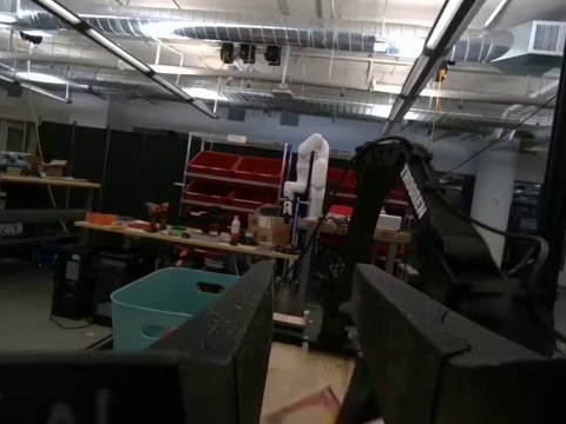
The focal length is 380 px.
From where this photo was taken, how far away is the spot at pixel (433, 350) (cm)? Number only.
6.1

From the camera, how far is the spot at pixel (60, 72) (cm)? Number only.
490.5

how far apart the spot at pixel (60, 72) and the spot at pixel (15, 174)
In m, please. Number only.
2.129

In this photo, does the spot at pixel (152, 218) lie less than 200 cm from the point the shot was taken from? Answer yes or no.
No

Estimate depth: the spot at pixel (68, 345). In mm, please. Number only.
2288

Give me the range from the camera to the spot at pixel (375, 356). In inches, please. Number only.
3.4

